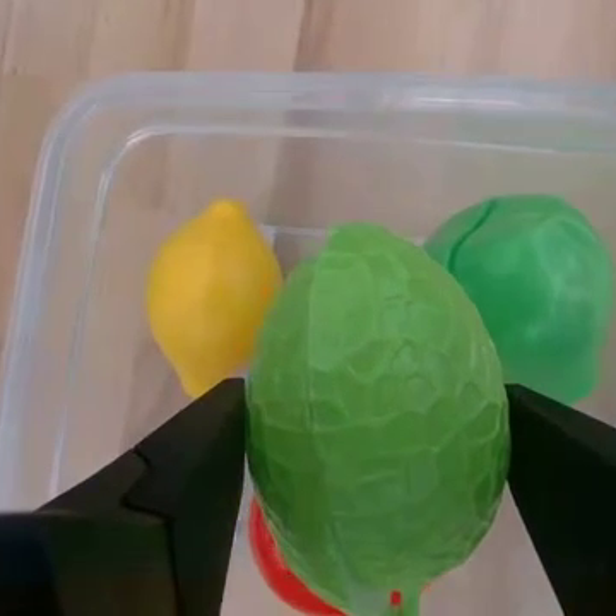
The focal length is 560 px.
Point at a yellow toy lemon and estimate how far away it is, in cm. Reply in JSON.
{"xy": [213, 276], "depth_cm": 16.0}
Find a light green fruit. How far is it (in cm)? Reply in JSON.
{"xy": [377, 444], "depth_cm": 8.4}
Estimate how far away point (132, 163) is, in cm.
22.0
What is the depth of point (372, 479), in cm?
8.4
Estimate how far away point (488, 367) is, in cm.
9.3
